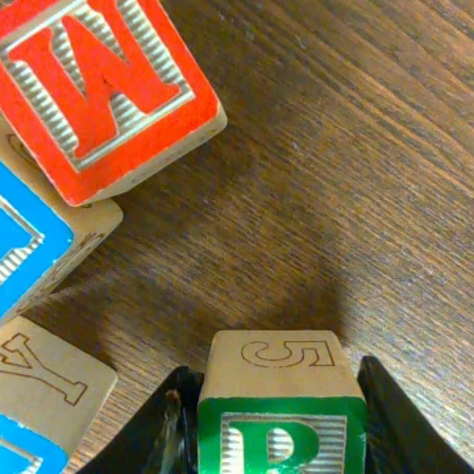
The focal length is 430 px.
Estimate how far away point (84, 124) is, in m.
0.067
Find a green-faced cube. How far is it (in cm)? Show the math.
Position in the image: (283, 407)
Edge pixels: (199, 402), (365, 402)
Size in pixels = 365 - 199 = 166 px
Real size ~ 2.9 cm
Distance from the camera = focal length * real size / size in pixels = 430 * 2.9 / 166 = 7.5 cm
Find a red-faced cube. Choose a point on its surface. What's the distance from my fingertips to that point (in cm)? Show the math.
Where the fingertips would meet: pixel (260, 389), depth ~ 9.5 cm
Red-faced cube: pixel (84, 66), depth ~ 6.5 cm
Ahead = object depth - fingertip depth = 6.5 - 9.5 = -3.0 cm
Right of the fingertips ~ -2.7 cm
Down from the fingertips ~ -6.0 cm
Straight-line distance = sqrt(ahead**2 + right**2 + down**2) = sqrt((-3.0)**2 + (-2.7)**2 + (-6.0)**2) = 7.2 cm
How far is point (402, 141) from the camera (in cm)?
9.9
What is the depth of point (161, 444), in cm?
6.4
